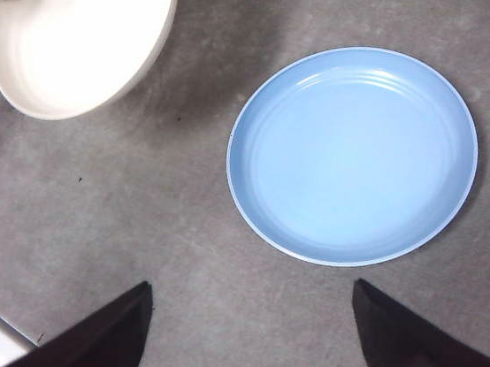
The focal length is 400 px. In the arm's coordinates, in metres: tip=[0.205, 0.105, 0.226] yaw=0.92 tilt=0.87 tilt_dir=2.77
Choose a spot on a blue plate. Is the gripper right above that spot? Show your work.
Blue plate: at (352, 149)
Where the gripper would land: (335, 352)
Offset right in the picture ≈ 0.031 m
Offset up in the picture ≈ 0.163 m
Picture right, in the arm's axes = (cos(yaw), sin(yaw)) = (cos(0.92), sin(0.92)) = (0.606, 0.796)
Picture up, in the arm's axes = (-sin(yaw), cos(yaw)) = (-0.796, 0.606)
Move = offset right × picture right + offset up × picture up = 0.031 × (0.606, 0.796) + 0.163 × (-0.796, 0.606) = (-0.111, 0.123) m
Target = tip + move = (0.205, 0.105) + (-0.111, 0.123) = (0.094, 0.228) m
Distance to move = √((-0.111)² + 0.123²) = 0.166 m
Lined up (within 0.02 m)? 0.166 ≥ 0.02, so no
